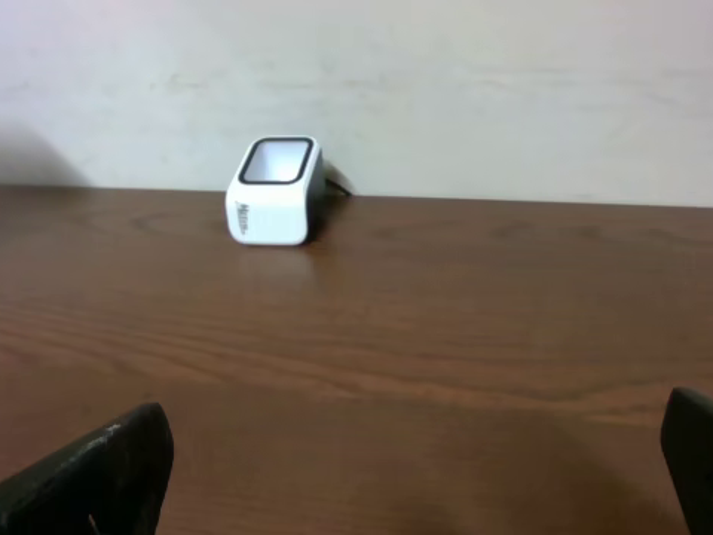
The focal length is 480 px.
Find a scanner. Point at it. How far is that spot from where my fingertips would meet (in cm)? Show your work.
Where the fingertips would meet: at (406, 442), depth ~ 9.5 cm
Scanner: at (277, 192), depth ~ 49.1 cm
Ahead = object depth - fingertip depth = 49.1 - 9.5 = 39.6 cm
Right of the fingertips ~ -13.2 cm
Down from the fingertips ~ -10.9 cm
Straight-line distance = sqrt(ahead**2 + right**2 + down**2) = sqrt(39.6**2 + (-13.2)**2 + (-10.9)**2) = 43.1 cm
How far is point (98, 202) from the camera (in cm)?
64.2
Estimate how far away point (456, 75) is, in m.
0.530
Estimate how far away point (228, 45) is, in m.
0.557
